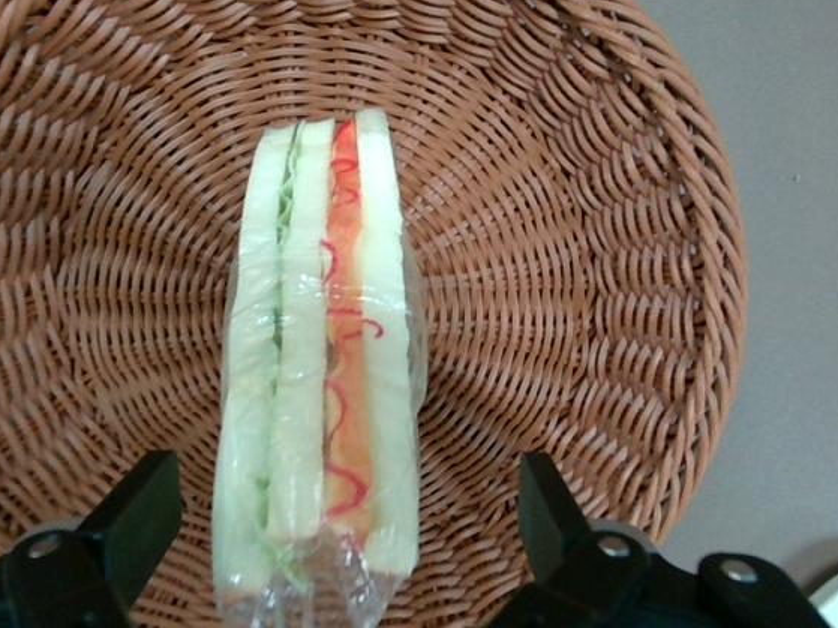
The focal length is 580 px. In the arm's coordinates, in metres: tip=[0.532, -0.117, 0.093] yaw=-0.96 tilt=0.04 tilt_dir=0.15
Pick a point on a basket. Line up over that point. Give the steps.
Basket: at (588, 209)
Where the gripper would land: (353, 462)
Gap right in the image ≈ 0.090 m
Gap up in the image ≈ 0.070 m
Image right, in the arm's axes = (cos(yaw), sin(yaw)) = (cos(-0.96), sin(-0.96)) = (0.574, -0.819)
Image up, in the arm's axes = (-sin(yaw), cos(yaw)) = (0.819, 0.574)
Move = gap right × image right + gap up × image up = 0.090 × (0.574, -0.819) + 0.070 × (0.819, 0.574) = (0.109, -0.034) m
New position = tip + move = (0.532, -0.117) + (0.109, -0.034) = (0.641, -0.151) m
Length of the move = √(0.109² + (-0.034)²) = 0.114 m
Lined up to begin with (within 0.02 m)? 0.114 ≥ 0.02, so no
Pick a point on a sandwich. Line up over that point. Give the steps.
Sandwich: at (320, 375)
Where the gripper would land: (353, 462)
Gap right in the image ≈ -0.007 m
Gap up in the image ≈ 0.030 m
Image right, in the arm's axes = (cos(yaw), sin(yaw)) = (cos(-0.96), sin(-0.96)) = (0.574, -0.819)
Image up, in the arm's axes = (-sin(yaw), cos(yaw)) = (0.819, 0.574)
Move = gap right × image right + gap up × image up = -0.007 × (0.574, -0.819) + 0.030 × (0.819, 0.574) = (0.021, 0.023) m
New position = tip + move = (0.532, -0.117) + (0.021, 0.023) = (0.553, -0.094) m
Length of the move = √(0.021² + 0.023²) = 0.031 m
Lined up to begin with (within 0.02 m)? 0.031 ≥ 0.02, so no
